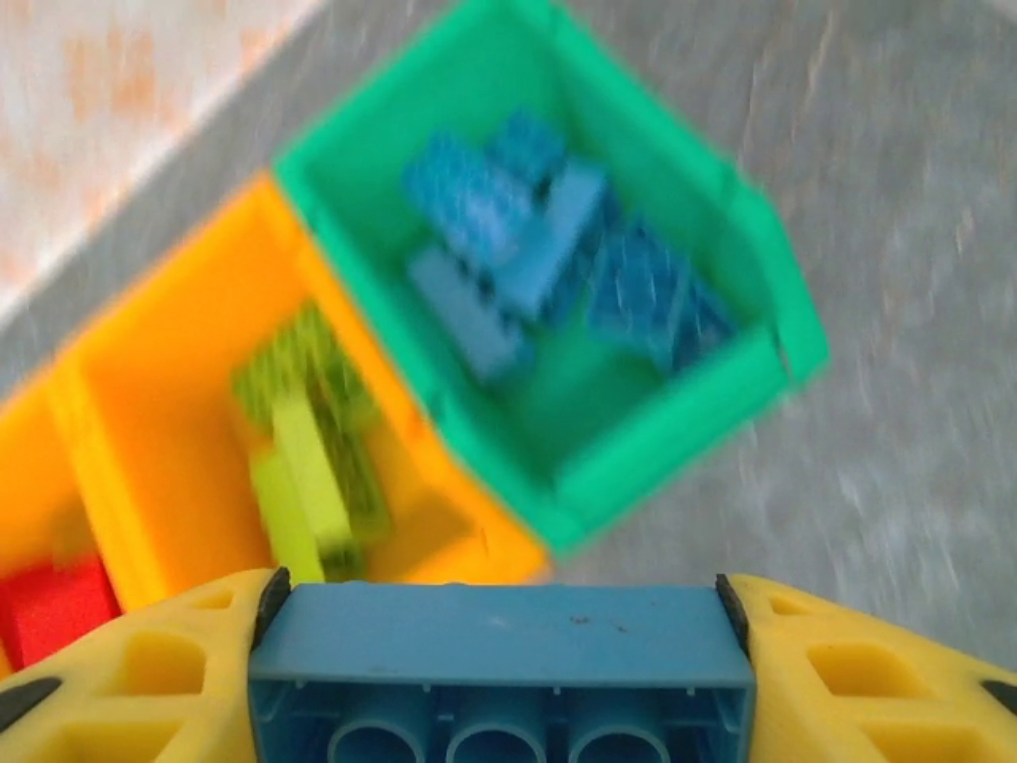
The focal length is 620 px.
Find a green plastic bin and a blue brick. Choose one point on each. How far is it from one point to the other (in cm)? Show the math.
Green plastic bin: at (574, 441), depth ≈ 26.2 cm
Blue brick: at (493, 342), depth ≈ 24.9 cm
Offset in the image plane ≈ 5.3 cm
Depth offset = 26.2 − 24.9 = 1.3 cm
Straight-line distance = √(offset in the image plane² + depth offset²) = √(5.3² + 1.3²) = 5.5 cm
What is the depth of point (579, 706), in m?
0.071
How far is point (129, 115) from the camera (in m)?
0.365
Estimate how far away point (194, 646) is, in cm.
6.8
